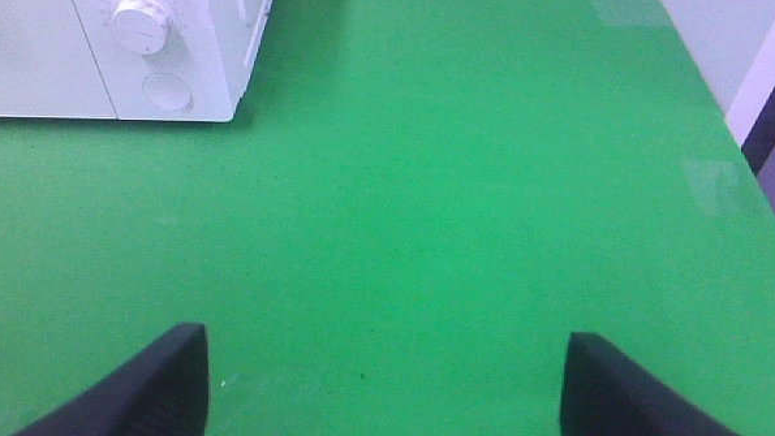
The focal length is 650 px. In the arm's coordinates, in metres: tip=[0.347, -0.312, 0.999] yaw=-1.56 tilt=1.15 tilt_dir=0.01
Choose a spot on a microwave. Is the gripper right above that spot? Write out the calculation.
Microwave: at (112, 16)
Spot straight below the gripper: below the image
Error right in the image ≈ -0.184 m
Error up in the image ≈ 0.351 m
Image right, in the arm's axes = (cos(yaw), sin(yaw)) = (cos(-1.56), sin(-1.56)) = (0.011, -1.000)
Image up, in the arm's axes = (-sin(yaw), cos(yaw)) = (1.000, 0.011)
Move = error right × image right + error up × image up = -0.184 × (0.011, -1.000) + 0.351 × (1.000, 0.011) = (0.349, 0.188) m
Goal = tip + move = (0.347, -0.312) + (0.349, 0.188) = (0.696, -0.124) m
Length of the move = √(0.349² + 0.188²) = 0.396 m
Lined up (within 0.02 m)? 0.396 ≥ 0.02, so no
